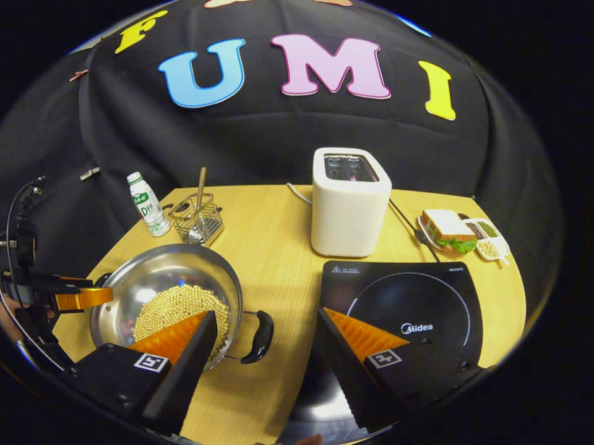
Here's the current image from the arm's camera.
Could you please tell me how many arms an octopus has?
Eight arms.
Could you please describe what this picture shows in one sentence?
A wide-angle view over a gripper shows a wooden table with a metal pot of small yellowish balls, a white appliance, a black cooktop and a sandwich, in front of a black cloth with colourful letters.
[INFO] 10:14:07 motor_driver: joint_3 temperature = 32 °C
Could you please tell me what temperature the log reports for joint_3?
The log reports a temperature of 32 °C for joint_3.
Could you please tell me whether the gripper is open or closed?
It is open.
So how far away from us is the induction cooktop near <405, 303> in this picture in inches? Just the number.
8.8
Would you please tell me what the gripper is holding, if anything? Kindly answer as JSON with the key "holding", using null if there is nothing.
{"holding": null}
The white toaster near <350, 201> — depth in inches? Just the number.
11.2
